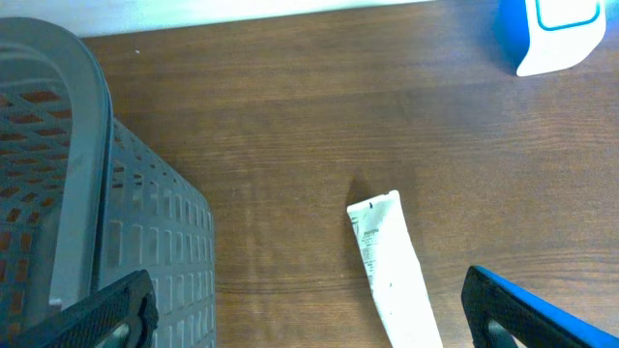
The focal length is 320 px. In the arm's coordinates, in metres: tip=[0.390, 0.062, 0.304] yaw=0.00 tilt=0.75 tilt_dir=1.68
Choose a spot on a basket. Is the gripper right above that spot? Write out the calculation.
Basket: at (88, 194)
Where the gripper would land: (335, 271)
Offset right in the picture ≈ -0.105 m
Offset up in the picture ≈ 0.036 m
Picture right, in the arm's axes = (cos(yaw), sin(yaw)) = (cos(0.00), sin(0.00)) = (1.000, 0.000)
Picture up, in the arm's axes = (-sin(yaw), cos(yaw)) = (0.000, 1.000)
Move = offset right × picture right + offset up × picture up = -0.105 × (1.000, 0.000) + 0.036 × (0.000, 1.000) = (-0.105, 0.036) m
New position = tip + move = (0.390, 0.062) + (-0.105, 0.036) = (0.285, 0.098) m
Length of the move = √((-0.105)² + 0.036²) = 0.111 m
Lined up (within 0.02 m)? 0.111 ≥ 0.02, so no
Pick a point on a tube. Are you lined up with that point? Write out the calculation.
Tube: at (392, 271)
Where the gripper would land: (335, 271)
Offset right in the picture ≈ 0.065 m
Offset up in the picture ≈ 0.001 m
Picture right, in the arm's axes = (cos(yaw), sin(yaw)) = (cos(0.00), sin(0.00)) = (1.000, 0.000)
Picture up, in the arm's axes = (-sin(yaw), cos(yaw)) = (0.000, 1.000)
Move = offset right × picture right + offset up × picture up = 0.065 × (1.000, 0.000) + 0.001 × (0.000, 1.000) = (0.065, 0.001) m
New position = tip + move = (0.390, 0.062) + (0.065, 0.001) = (0.455, 0.063) m
Length of the move = √(0.065² + 0.001²) = 0.065 m
Lined up (within 0.02 m)? 0.065 ≥ 0.02, so no
